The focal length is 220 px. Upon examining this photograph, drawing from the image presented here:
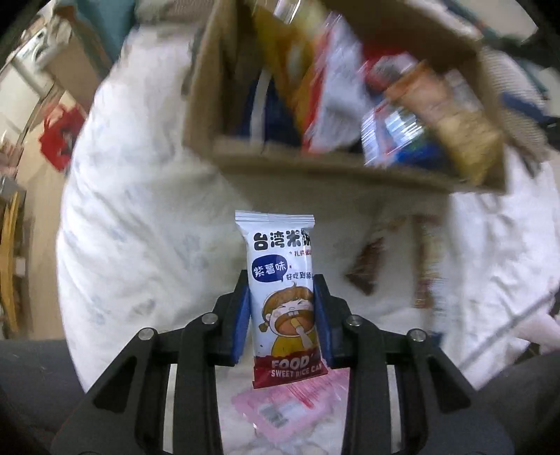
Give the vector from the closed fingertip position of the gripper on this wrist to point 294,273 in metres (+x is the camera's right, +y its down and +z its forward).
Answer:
(0.007, -0.010, -0.025)

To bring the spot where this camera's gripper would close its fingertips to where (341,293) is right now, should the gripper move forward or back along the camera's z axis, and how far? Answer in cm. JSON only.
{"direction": "forward", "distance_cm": 3.9}

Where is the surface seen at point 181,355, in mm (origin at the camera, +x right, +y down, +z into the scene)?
(-32, 42, 54)

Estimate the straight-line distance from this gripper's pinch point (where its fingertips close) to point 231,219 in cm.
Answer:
7.3

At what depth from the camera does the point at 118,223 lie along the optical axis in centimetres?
16.5

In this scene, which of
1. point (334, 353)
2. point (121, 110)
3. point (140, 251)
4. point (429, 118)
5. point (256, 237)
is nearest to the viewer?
point (334, 353)

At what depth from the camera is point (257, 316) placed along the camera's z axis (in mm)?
100

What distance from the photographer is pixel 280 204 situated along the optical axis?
18.4cm

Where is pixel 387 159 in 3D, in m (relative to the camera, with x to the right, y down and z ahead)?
(0.075, -0.047, 0.135)

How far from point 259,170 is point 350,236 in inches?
3.94

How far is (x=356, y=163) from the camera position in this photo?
0.138 metres

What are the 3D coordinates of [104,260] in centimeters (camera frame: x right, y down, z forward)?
(-17.3, 3.5, 15.5)

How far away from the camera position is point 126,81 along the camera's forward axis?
0.721 feet

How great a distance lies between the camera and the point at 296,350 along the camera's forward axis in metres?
0.093

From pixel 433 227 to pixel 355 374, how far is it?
20.0 cm

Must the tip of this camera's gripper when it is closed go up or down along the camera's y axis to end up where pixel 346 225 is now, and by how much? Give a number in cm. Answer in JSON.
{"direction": "up", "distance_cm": 3.4}

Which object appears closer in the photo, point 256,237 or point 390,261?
point 256,237

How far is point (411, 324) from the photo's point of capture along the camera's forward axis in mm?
164

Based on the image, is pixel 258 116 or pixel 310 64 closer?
pixel 310 64

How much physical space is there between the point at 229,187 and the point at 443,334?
266 millimetres

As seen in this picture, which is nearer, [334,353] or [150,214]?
[334,353]

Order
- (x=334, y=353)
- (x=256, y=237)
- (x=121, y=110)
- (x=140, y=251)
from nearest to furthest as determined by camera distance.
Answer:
(x=334, y=353), (x=256, y=237), (x=140, y=251), (x=121, y=110)

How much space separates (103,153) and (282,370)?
285 mm

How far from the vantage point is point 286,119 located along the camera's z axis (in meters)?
0.152

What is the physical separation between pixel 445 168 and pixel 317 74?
132mm

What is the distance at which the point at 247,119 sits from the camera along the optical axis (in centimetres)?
15.7

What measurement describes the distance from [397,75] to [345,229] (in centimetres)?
15.4
